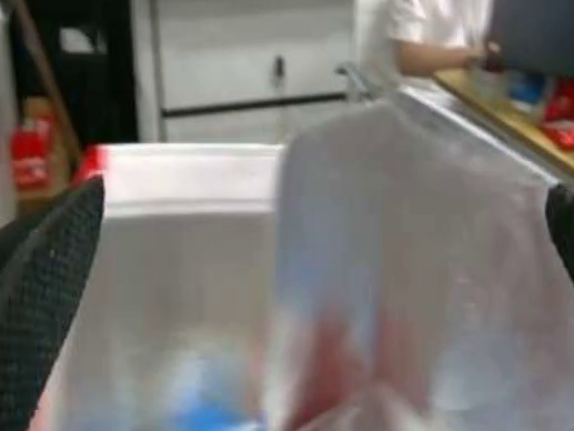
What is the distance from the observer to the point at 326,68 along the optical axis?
9.132 feet

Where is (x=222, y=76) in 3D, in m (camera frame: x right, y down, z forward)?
(-0.320, -0.523, 2.660)

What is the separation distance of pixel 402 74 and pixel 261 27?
1.150 meters

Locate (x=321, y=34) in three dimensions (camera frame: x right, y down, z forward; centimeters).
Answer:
(17.6, -68.9, 270.6)

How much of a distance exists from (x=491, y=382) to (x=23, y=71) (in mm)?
2530

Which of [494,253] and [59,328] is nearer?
[59,328]

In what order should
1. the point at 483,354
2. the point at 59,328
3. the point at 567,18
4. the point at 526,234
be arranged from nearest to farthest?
the point at 59,328 → the point at 526,234 → the point at 483,354 → the point at 567,18

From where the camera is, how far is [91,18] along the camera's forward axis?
2.400 metres

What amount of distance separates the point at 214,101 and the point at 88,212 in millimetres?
2641

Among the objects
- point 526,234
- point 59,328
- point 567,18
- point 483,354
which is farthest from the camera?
point 567,18

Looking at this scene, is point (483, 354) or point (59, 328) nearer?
point (59, 328)

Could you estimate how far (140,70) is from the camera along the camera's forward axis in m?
2.546

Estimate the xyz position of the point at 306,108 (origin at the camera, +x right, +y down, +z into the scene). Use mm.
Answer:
(106, -427, 2831)

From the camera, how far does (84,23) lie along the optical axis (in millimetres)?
2403

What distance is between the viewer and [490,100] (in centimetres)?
130.2

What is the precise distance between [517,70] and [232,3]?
65.80 inches

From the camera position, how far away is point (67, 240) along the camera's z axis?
0.333 ft

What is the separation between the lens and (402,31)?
5.292ft

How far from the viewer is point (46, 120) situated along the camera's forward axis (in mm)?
2452

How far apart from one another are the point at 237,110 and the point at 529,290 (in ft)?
8.266

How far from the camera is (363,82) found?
1.755 metres
